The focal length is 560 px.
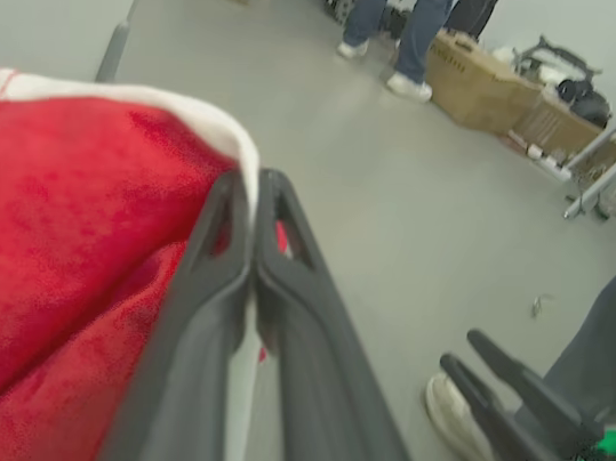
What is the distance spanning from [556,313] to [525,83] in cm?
143.2

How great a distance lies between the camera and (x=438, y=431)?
1075 mm

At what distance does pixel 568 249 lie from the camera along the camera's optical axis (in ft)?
7.466

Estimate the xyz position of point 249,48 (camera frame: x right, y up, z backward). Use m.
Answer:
(-0.233, 0.755, -2.236)

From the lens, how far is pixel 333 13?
3.299m

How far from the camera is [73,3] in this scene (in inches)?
36.66

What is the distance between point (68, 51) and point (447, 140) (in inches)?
74.08

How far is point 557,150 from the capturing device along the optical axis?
3.095 meters

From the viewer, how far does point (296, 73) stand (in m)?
2.264

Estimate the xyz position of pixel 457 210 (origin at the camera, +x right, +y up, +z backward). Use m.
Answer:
(0.511, 0.075, -2.010)

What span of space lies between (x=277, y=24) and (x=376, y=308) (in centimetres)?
178.7

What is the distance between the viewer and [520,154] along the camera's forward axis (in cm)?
295.0

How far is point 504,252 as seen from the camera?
6.358 ft

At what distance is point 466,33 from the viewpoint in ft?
10.949

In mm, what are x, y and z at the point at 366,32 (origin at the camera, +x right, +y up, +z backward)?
(301, 1001, -2777)
